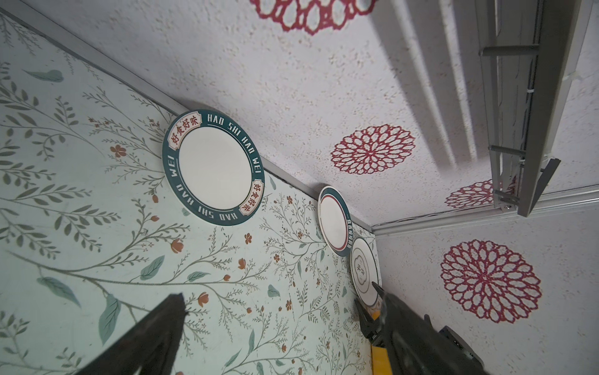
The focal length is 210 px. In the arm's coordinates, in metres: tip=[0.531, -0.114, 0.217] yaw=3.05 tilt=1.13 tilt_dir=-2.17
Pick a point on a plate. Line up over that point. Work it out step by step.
Plate: at (211, 158)
Where the gripper would land: (136, 301)
Error right in the image ≈ 0.053 m
Error up in the image ≈ 0.191 m
Image right, in the arm's axes = (cos(yaw), sin(yaw)) = (cos(3.05), sin(3.05)) = (-0.996, 0.091)
Image up, in the arm's axes = (-sin(yaw), cos(yaw)) = (-0.091, -0.996)
Move = error right · image right + error up · image up = 0.053 · (-0.996, 0.091) + 0.191 · (-0.091, -0.996) = (-0.070, -0.185) m
New position = tip + move = (0.531, -0.114) + (-0.070, -0.185) = (0.461, -0.299) m
Length of the move = √((-0.070)² + (-0.185)²) = 0.198 m
Lined up to begin with (within 0.02 m)? 0.198 ≥ 0.02, so no
